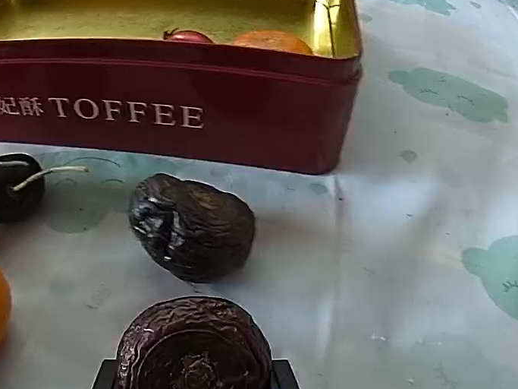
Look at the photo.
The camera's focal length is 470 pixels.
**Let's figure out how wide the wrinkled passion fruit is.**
3.7 centimeters.

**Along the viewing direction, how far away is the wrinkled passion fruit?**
12.7 centimeters.

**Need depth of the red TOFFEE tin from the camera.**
17.1 centimeters.

